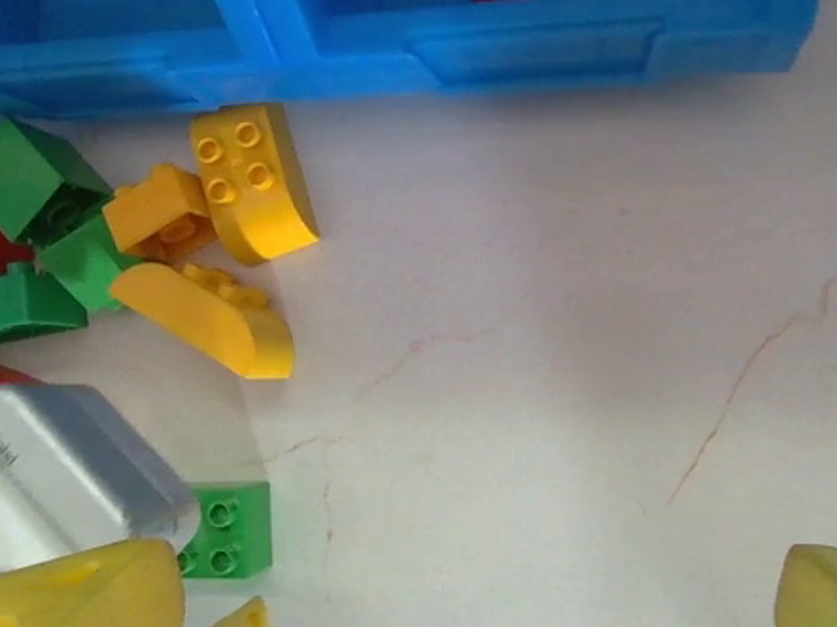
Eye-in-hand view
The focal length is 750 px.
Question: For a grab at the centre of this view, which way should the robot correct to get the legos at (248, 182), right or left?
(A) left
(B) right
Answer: (A) left

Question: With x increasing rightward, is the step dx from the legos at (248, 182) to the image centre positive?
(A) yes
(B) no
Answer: (A) yes

